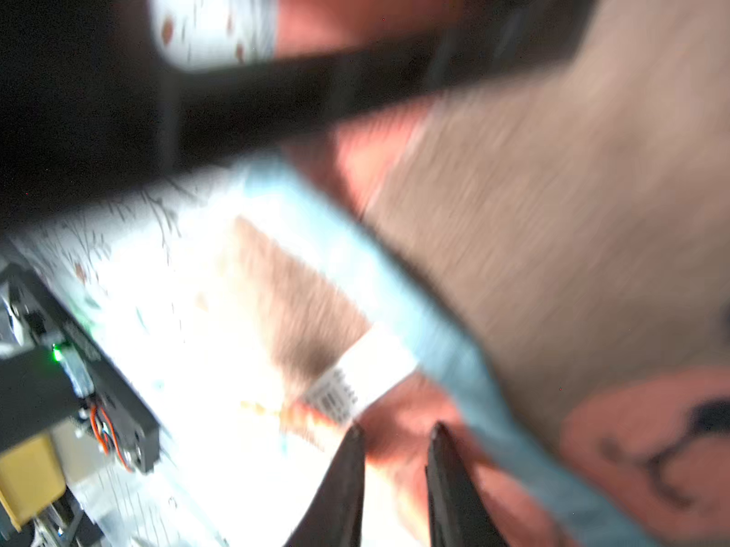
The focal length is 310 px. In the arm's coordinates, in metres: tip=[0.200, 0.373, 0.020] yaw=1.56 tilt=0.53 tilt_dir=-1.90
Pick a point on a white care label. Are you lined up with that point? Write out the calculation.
White care label: pixel (353, 384)
Where the gripper would land: (404, 425)
Error right in the picture ~ -0.020 m
Error up in the picture ~ 0.007 m
Picture right, in the arm's axes = (cos(yaw), sin(yaw)) = (cos(1.56), sin(1.56)) = (0.011, 1.000)
Picture up, in the arm's axes = (-sin(yaw), cos(yaw)) = (-1.000, 0.011)
Move = error right * picture right + error up * picture up = -0.020 * (0.011, 1.000) + 0.007 * (-1.000, 0.011) = (-0.007, -0.020) m
Target = tip + move = (0.200, 0.373) + (-0.007, -0.020) = (0.193, 0.353) m
Length of the move = sqrt((-0.007)**2 + (-0.020)**2) = 0.021 m
Lined up (within 0.02 m)? 0.021 >= 0.02, so no
